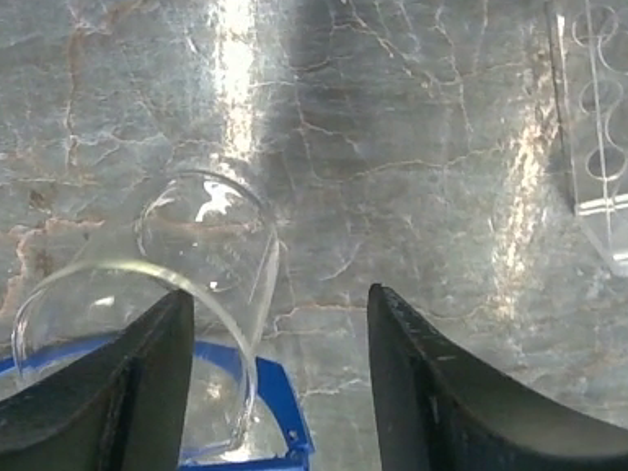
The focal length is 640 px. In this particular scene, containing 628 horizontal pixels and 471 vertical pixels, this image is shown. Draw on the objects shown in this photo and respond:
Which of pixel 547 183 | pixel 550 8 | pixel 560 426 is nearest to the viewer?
pixel 560 426

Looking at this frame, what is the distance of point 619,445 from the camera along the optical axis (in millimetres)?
65

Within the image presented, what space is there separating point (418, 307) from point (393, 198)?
1.55 inches

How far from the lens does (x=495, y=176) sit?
0.190 m

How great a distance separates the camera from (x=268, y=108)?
0.612ft

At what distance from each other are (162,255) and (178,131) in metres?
0.043

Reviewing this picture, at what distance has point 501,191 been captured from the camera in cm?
19.2

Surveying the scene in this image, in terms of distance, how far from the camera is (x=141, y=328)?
117 mm

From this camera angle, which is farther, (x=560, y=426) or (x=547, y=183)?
(x=547, y=183)

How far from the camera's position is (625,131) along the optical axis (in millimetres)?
179

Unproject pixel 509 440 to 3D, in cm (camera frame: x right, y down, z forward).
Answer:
(2.0, 2.1, 6.7)

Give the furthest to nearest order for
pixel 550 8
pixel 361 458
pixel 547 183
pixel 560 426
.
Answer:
1. pixel 361 458
2. pixel 547 183
3. pixel 550 8
4. pixel 560 426

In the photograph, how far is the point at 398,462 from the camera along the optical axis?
0.367 feet

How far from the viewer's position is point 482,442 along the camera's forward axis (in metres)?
0.067

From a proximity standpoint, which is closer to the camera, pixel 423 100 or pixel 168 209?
pixel 423 100

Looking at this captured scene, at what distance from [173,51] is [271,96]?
0.031 meters

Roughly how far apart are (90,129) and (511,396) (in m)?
0.153

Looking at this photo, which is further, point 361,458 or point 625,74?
point 361,458

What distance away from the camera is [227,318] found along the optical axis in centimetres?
21.1

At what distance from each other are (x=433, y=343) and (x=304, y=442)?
9.3 cm

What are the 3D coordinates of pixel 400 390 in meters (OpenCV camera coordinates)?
(0.014, 0.026, 0.109)

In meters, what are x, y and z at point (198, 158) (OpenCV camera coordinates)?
(-0.036, -0.024, 0.195)

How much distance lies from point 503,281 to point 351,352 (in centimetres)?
5.6
